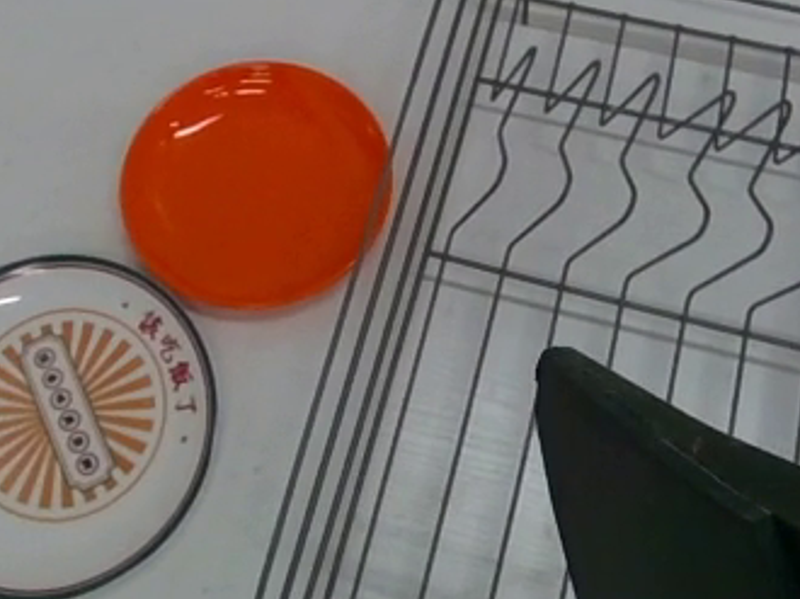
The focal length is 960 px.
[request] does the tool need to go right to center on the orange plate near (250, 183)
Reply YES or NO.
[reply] NO
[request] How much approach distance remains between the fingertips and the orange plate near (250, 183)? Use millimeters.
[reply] 294
